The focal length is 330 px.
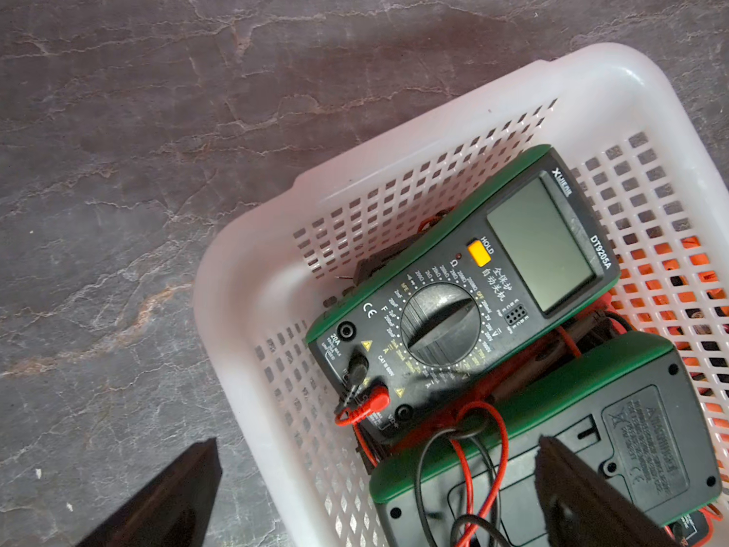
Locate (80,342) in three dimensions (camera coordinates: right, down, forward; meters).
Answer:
(-0.192, 0.044, 0.230)

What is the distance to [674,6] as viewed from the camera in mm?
300

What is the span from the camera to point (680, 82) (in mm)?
295

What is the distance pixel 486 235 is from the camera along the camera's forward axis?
0.172 m

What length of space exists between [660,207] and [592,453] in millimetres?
138

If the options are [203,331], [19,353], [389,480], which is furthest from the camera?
[19,353]

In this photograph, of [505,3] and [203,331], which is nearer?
[203,331]

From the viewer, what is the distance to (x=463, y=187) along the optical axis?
220 millimetres

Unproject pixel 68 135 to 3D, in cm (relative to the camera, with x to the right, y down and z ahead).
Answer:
(-20.9, -9.2, 23.7)

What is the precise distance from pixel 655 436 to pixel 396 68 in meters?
0.282

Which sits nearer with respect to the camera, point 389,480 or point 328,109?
point 389,480

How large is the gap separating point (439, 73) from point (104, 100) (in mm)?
255

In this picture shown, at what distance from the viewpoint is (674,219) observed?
0.604 ft

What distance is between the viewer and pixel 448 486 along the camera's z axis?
0.505ft

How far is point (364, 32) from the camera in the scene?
0.265 metres

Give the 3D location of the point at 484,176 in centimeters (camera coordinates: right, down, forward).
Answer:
(8.3, -6.3, 22.3)

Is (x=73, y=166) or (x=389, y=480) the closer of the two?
(x=389, y=480)

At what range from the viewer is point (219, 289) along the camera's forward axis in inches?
5.45

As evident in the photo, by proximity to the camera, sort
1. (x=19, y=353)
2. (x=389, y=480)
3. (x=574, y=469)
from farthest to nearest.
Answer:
(x=19, y=353)
(x=389, y=480)
(x=574, y=469)

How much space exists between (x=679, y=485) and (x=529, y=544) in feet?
0.271

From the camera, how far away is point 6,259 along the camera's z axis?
228 millimetres

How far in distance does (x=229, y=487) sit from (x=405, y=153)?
9.35 inches

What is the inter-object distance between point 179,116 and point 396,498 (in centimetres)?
27.3
